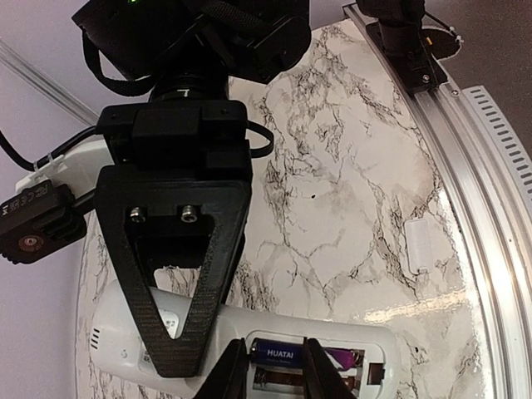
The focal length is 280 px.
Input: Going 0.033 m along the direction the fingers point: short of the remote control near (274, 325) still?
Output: no
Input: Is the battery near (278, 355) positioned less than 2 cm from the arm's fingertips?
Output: yes
